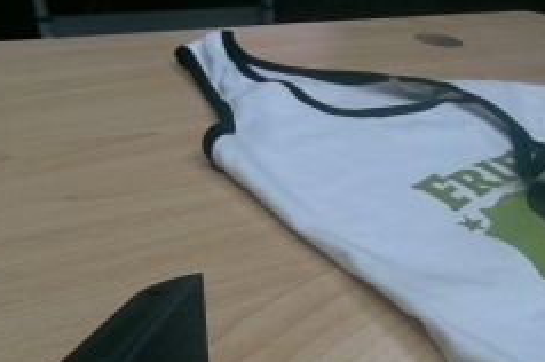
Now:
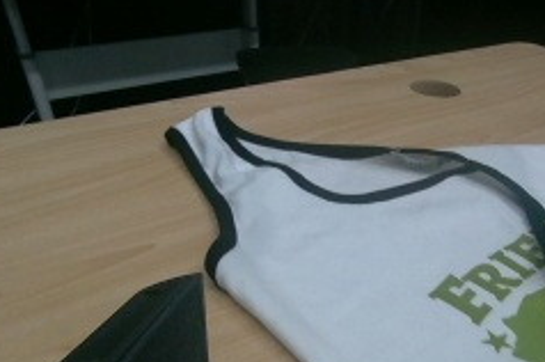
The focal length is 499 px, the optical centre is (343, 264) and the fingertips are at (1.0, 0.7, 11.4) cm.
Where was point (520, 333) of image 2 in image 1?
[495, 219]
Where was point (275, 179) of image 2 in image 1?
[277, 91]
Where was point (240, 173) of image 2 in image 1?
[243, 84]
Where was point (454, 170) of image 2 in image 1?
[449, 99]
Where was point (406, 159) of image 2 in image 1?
[404, 87]
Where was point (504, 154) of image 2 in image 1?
[499, 89]
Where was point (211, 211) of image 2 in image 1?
[213, 113]
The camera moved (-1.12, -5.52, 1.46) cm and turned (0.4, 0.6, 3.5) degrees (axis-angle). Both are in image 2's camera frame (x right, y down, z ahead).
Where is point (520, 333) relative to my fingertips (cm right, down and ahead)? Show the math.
Match in image 1: (495, 219)
Lens distortion: small
Without the rotation = (495, 219) rotated by (-0.4, -0.6, -3.5) degrees = (486, 214)
Shift in y = 214 − 333 = -119 px
Pixels from centre = 214 − 264 = -50 px
Depth = (focal length × move down − pixels from centre × move ahead) ÷ shift = (499 × (-5.52) − (-50) × 1.46) ÷ (-119) = (-2754.48 − (-73)) ÷ (-119) = -2681.48 ÷ (-119) = 22.5 cm
Right of the camera = (x − centre x) × depth ÷ focal length = (520 − 343) × 22.5 ÷ 499 = 8.0 cm
Down from the camera = (y − centre y) × depth ÷ focal length = (333 − 264) × 22.5 ÷ 499 = 3.1 cm
From the fingertips = (right, down, depth) − fingertips = (8.0, 3.1, 22.5) − (1.0, 0.7, 11.4) = (7.0, 2.4, 11.1) cm
Would closing now pinch that exact spot? no
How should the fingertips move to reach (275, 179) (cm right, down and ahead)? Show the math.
Match in image 1: (277, 91)
Lens distortion: small
Without the rotation = (277, 91) rotated by (-0.4, -0.6, -3.5) degrees = (262, 99)
Shift in y = 99 − 179 = -80 px
Pixels from centre = 99 − 264 = -165 px
Depth = (focal length × move down − pixels from centre × move ahead) ÷ shift = (499 × (-5.52) − (-165) × 1.46) ÷ (-80) = (-2754.48 − (-240.9)) ÷ (-80) = -2513.58 ÷ (-80) = 31.4 cm
Right of the camera = (x − centre x) × depth ÷ focal length = (275 − 343) × 31.4 ÷ 499 = -4.3 cm
Down from the camera = (y − centre y) × depth ÷ focal length = (179 − 264) × 31.4 ÷ 499 = -5.3 cm
From the fingertips = (right, down, depth) − fingertips = (-4.3, -5.3, 31.4) − (1.0, 0.7, 11.4) = (-5.3, -6.0, 20.0) cm
Would closing now pinch that exact spot? no
